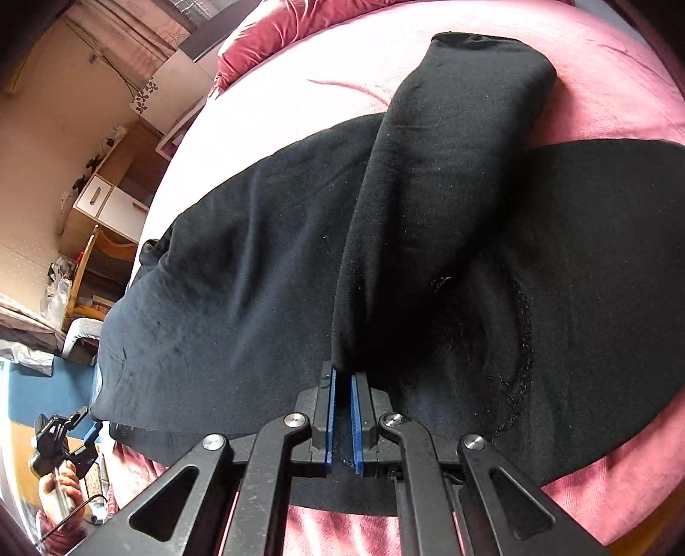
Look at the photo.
Q: Find the distance between pixel (290, 78) and the camera.
A: approximately 35.3cm
Q: what is distance of pixel (171, 388) to the camera
A: approximately 21.2cm
Q: Is pixel (227, 92) set back farther from the camera than the pink bed at (300, 86)? Return a boolean.
A: true
Q: camera distance: pixel (294, 115) less than pixel (260, 107)? Return a boolean.
A: true
